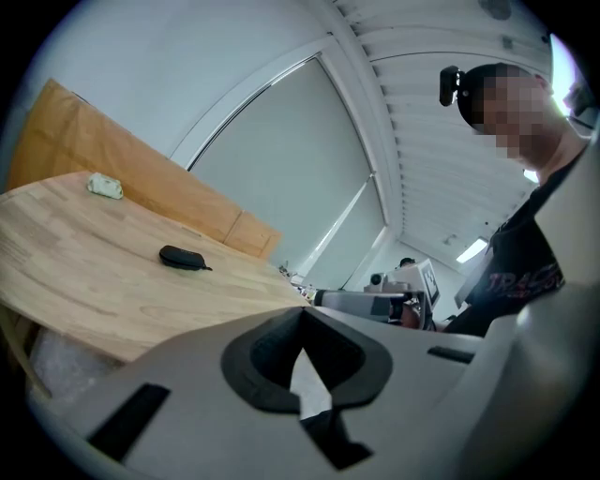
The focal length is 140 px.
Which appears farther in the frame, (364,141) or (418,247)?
(418,247)

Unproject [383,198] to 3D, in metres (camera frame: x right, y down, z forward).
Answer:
(1.657, -0.787, 2.520)

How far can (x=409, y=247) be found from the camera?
345.1 centimetres

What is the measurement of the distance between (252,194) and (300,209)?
1.803 ft

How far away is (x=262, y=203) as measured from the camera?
1.173 metres

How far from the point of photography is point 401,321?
0.135 m

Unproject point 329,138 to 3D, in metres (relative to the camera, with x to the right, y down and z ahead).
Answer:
(0.311, -1.066, 1.313)

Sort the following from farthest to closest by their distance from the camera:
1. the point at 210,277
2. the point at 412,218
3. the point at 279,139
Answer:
the point at 412,218, the point at 279,139, the point at 210,277

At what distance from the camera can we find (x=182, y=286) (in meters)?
0.332

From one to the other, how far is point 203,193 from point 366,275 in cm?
365.9

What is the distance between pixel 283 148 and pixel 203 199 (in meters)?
0.769

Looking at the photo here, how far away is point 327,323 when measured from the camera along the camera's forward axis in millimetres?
76

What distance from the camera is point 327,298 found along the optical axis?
0.454ft

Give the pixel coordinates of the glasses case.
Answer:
(181, 257)

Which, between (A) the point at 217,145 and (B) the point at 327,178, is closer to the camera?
(A) the point at 217,145

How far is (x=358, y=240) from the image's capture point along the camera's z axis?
2.681 metres

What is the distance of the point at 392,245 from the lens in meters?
3.678

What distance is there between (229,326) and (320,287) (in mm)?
2570
